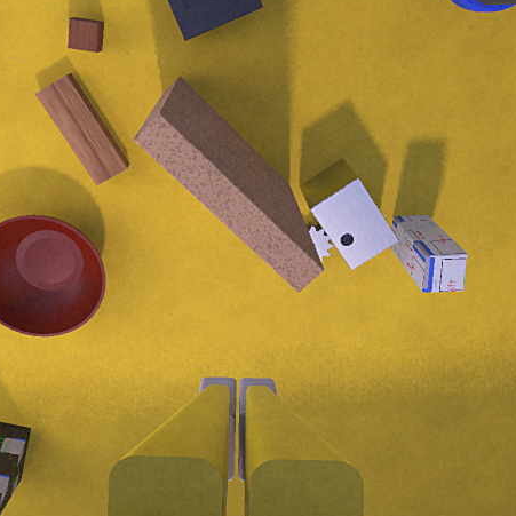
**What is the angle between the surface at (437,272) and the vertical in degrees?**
90

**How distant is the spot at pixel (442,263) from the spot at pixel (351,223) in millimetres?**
81

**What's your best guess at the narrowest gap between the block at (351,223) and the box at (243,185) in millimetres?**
10

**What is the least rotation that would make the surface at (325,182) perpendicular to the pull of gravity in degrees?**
90

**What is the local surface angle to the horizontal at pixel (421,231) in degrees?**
90

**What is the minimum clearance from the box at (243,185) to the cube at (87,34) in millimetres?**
64

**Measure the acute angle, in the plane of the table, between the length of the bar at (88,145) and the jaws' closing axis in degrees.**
60

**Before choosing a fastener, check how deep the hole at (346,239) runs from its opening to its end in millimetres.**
15

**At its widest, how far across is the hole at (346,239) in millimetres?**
12

